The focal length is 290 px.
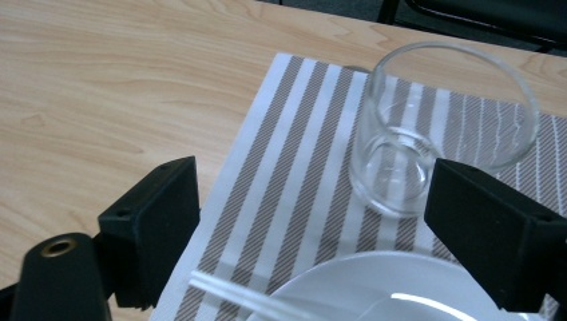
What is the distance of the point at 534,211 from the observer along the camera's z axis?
2.52 inches

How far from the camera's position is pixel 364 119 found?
0.466ft

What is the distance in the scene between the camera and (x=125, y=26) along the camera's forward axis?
0.287m

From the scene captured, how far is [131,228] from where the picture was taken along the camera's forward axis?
63 mm

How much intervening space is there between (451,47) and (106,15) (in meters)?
0.319

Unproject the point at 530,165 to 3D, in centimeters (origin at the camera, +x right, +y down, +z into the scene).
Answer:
(17.6, 0.4, 20.5)

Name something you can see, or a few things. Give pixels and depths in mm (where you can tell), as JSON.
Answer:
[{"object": "clear empty glass", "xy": [441, 126]}, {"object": "placemat", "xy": [294, 166], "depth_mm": 211}, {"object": "plate", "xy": [347, 286], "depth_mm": 160}]

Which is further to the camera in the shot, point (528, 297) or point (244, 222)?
point (244, 222)

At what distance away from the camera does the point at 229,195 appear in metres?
0.202

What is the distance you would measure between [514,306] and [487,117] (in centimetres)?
11.6

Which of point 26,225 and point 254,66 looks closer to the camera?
point 26,225

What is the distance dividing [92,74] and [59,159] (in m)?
0.086

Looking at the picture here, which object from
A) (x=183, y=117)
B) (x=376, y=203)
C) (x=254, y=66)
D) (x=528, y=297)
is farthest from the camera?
(x=254, y=66)

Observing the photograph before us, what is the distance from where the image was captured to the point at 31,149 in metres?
0.226

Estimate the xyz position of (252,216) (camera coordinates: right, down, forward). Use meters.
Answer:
(-0.021, 0.038, 0.196)

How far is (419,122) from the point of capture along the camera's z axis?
188 mm

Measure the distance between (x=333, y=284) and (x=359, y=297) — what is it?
0.054 ft

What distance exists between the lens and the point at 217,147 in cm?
22.1
